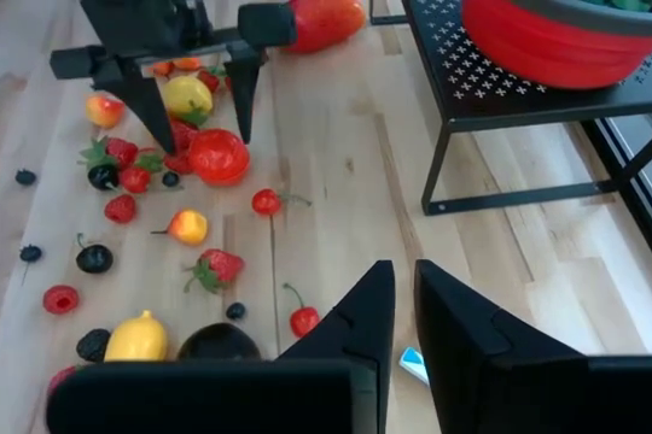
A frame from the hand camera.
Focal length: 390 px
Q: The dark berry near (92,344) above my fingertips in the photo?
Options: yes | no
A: no
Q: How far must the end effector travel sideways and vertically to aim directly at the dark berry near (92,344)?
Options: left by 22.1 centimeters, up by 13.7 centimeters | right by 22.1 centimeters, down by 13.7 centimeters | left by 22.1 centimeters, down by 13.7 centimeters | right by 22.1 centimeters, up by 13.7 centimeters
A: left by 22.1 centimeters, down by 13.7 centimeters
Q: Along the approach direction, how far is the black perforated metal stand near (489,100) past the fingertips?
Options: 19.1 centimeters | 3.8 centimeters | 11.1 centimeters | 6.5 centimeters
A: 19.1 centimeters
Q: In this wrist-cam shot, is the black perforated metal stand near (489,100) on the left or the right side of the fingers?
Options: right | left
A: right
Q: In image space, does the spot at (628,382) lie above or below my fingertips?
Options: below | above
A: below
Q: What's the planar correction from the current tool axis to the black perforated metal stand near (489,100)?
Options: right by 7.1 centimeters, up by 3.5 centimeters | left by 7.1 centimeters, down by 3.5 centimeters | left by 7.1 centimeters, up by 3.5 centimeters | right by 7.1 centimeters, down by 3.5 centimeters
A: right by 7.1 centimeters, up by 3.5 centimeters
